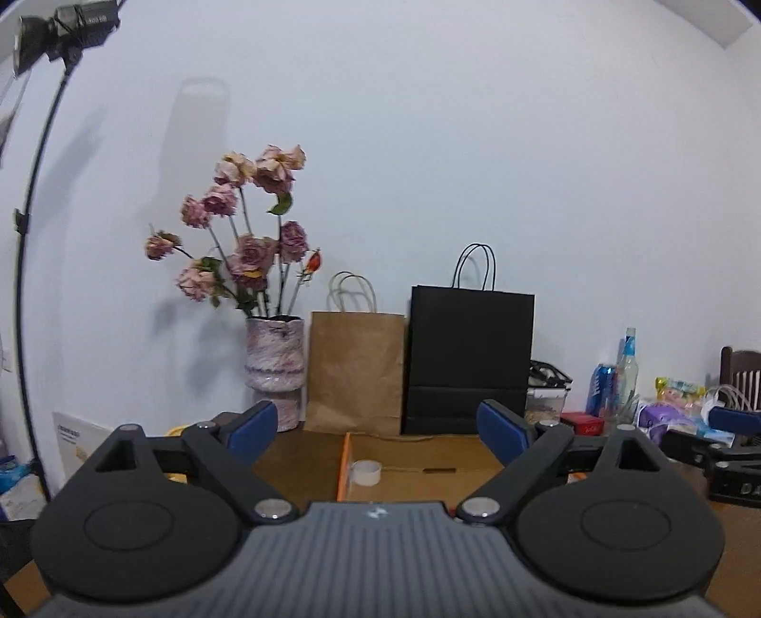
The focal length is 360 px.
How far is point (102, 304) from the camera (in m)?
0.809
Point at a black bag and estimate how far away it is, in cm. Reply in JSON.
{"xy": [469, 340], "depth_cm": 69.2}
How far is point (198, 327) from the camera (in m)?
0.810
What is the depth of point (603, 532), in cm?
4.4
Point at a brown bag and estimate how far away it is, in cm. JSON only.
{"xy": [355, 351], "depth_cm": 74.4}
